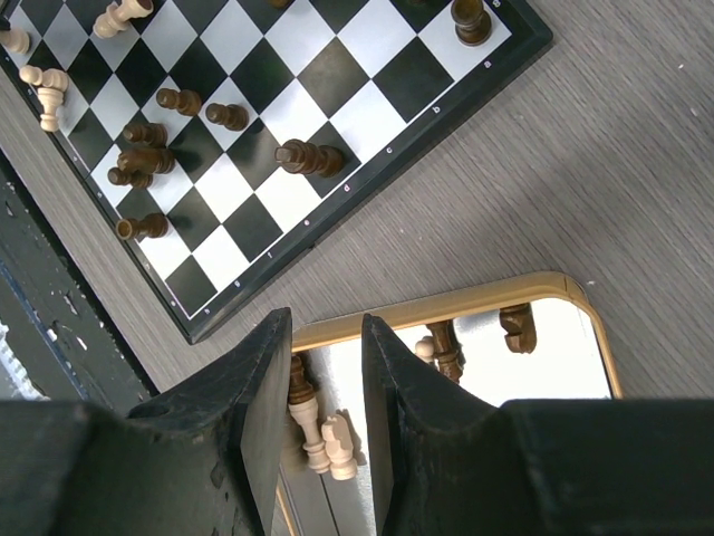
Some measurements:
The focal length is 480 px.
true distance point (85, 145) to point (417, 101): 9 in
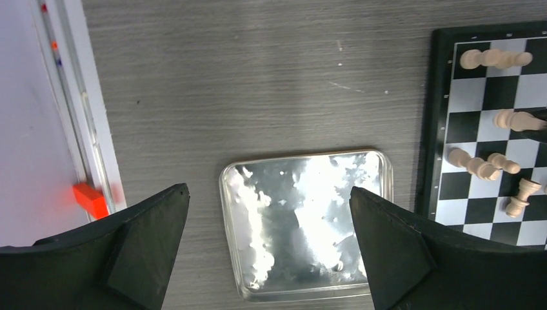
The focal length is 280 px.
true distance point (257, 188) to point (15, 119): 10 in
